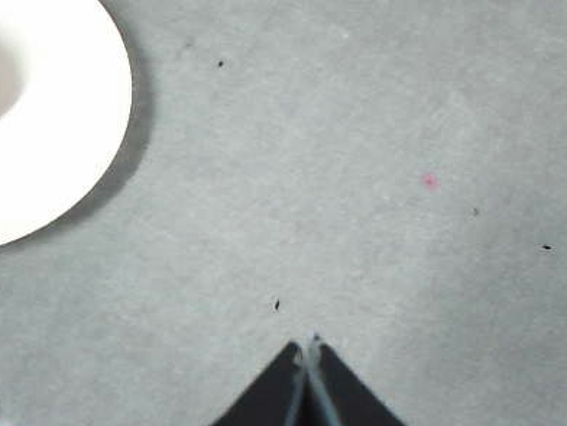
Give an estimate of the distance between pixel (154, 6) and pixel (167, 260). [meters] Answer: about 0.175 m
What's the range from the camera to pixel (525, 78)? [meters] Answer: about 0.469 m
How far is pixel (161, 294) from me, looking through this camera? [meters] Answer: about 0.384 m
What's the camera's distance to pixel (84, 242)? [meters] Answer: about 0.387 m
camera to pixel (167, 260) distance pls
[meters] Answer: about 0.391 m
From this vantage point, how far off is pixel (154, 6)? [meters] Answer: about 0.444 m
